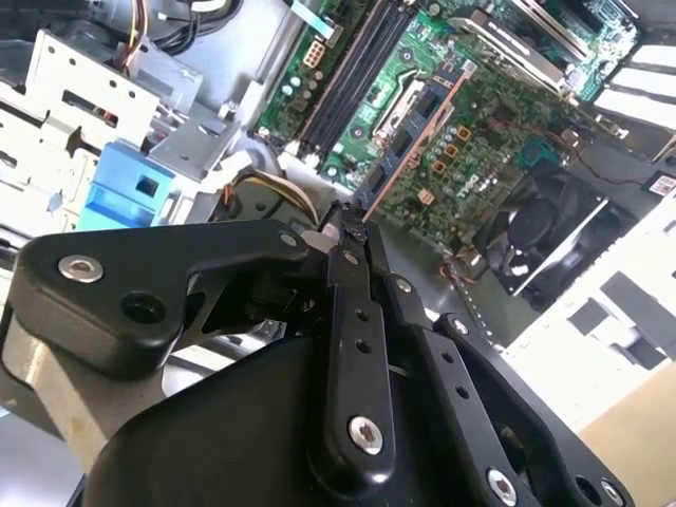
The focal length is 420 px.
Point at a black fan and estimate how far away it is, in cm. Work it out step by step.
Position in the image: (555, 224)
Edges: (499, 279), (590, 188)
Size in the image = √((590 − 499)² + (279 − 188)²) = 129 px
True size ≈ 9.0 cm
Distance = focal length × true size ÷ size in the image = 420 × 9.0 ÷ 129 = 29.3 cm
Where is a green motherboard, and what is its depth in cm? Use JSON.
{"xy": [475, 158], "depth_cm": 38.9}
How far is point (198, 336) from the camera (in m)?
0.095
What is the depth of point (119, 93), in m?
0.218
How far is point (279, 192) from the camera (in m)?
0.404
